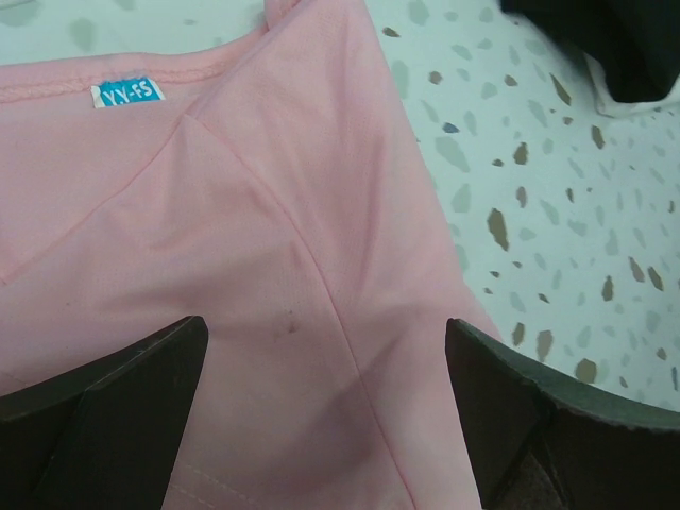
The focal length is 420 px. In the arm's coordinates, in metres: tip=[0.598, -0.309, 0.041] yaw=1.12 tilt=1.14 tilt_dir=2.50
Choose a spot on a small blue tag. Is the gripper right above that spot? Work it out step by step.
Small blue tag: at (140, 89)
Spot straight below the gripper: (304, 331)
Offset right in the image ≈ -0.070 m
Offset up in the image ≈ 0.090 m
Image right, in the arm's axes = (cos(yaw), sin(yaw)) = (cos(1.12), sin(1.12)) = (0.436, 0.900)
Image up, in the arm's axes = (-sin(yaw), cos(yaw)) = (-0.900, 0.436)
Move = offset right · image right + offset up · image up = -0.070 · (0.436, 0.900) + 0.090 · (-0.900, 0.436) = (-0.112, -0.024) m
Target = tip + move = (0.598, -0.309) + (-0.112, -0.024) = (0.486, -0.333) m
Distance to move = √((-0.112)² + (-0.024)²) = 0.115 m
Lined up (within 0.02 m)? 0.115 ≥ 0.02, so no
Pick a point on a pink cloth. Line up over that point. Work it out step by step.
Pink cloth: at (260, 202)
Spot straight below the gripper: (304, 331)
Offset right in the image ≈ -0.021 m
Offset up in the image ≈ 0.051 m
Image right, in the arm's axes = (cos(yaw), sin(yaw)) = (cos(1.12), sin(1.12)) = (0.436, 0.900)
Image up, in the arm's axes = (-sin(yaw), cos(yaw)) = (-0.900, 0.436)
Move = offset right · image right + offset up · image up = -0.021 · (0.436, 0.900) + 0.051 · (-0.900, 0.436) = (-0.055, 0.003) m
Target = tip + move = (0.598, -0.309) + (-0.055, 0.003) = (0.543, -0.306) m
Distance to move = √((-0.055)² + 0.003²) = 0.055 m
Lined up already (within 0.02 m)? 0.055 ≥ 0.02, so no
